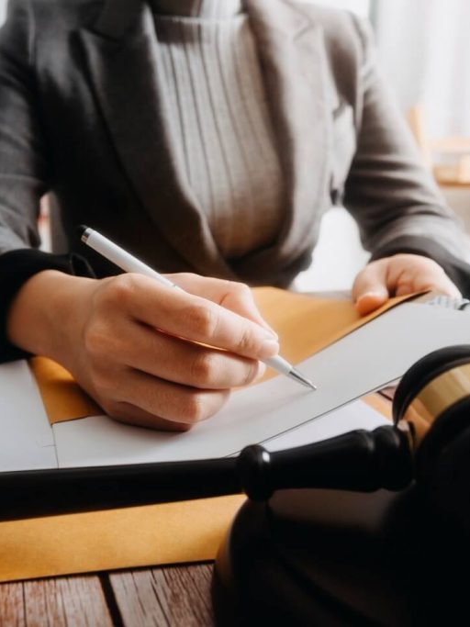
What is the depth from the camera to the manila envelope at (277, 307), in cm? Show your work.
Opposite edges: (39, 394), (424, 295)
True size across the line of sight ≈ 31.0 cm
Apparent size = √((424 − 39)² + (394 − 295)²) = 398 px
Focal length ≈ 630 px
Distance = focal length × true size ÷ apparent size = 630 × 31.0 ÷ 398 = 49.1 cm
